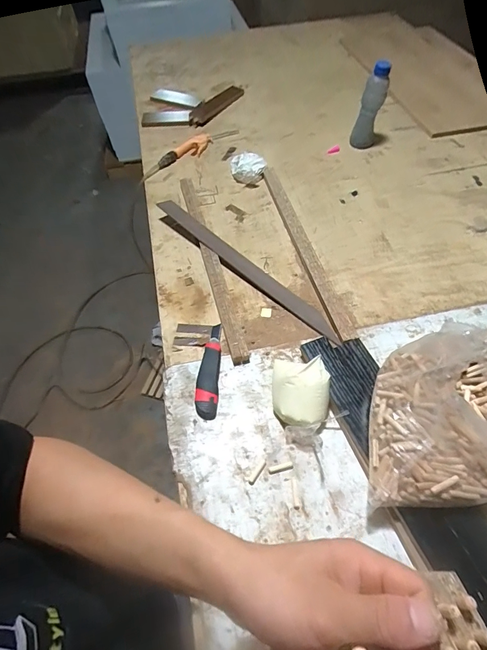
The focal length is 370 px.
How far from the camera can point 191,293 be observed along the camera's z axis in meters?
0.774

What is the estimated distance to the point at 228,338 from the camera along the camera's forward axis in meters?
0.695

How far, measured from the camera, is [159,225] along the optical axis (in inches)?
35.40

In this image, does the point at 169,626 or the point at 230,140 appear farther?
the point at 230,140

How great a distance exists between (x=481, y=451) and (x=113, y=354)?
152.5 centimetres

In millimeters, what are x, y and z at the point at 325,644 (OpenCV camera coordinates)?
(45, 175, 200)

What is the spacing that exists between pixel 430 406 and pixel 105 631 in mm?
480

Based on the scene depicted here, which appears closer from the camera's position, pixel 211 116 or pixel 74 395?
pixel 211 116

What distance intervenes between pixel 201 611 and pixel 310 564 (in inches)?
13.80

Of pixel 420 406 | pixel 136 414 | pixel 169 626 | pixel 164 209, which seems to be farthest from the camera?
pixel 136 414

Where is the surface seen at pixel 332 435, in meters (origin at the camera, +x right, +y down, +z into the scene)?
(0.147, 0.183, 0.604)

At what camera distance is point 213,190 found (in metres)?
0.939

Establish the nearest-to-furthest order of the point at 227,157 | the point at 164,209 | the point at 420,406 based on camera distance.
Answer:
1. the point at 420,406
2. the point at 164,209
3. the point at 227,157

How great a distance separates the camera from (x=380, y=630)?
19.8 centimetres

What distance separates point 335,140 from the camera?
1008 millimetres

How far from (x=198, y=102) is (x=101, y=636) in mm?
1186

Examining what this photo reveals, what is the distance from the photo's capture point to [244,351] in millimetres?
674

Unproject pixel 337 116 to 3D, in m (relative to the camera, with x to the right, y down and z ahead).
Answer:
(0.257, -0.573, 1.005)

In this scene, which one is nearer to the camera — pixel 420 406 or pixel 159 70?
pixel 420 406

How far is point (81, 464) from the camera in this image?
0.309m

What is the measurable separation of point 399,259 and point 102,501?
745 millimetres

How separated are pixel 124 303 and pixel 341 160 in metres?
1.204

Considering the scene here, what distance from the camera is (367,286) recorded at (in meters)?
0.773
